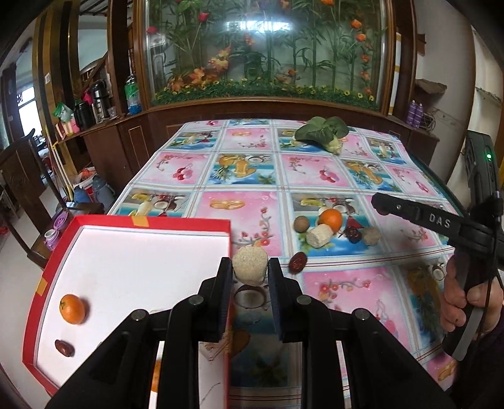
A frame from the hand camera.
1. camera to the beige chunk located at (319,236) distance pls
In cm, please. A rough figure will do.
22
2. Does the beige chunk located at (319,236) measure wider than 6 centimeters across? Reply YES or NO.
NO
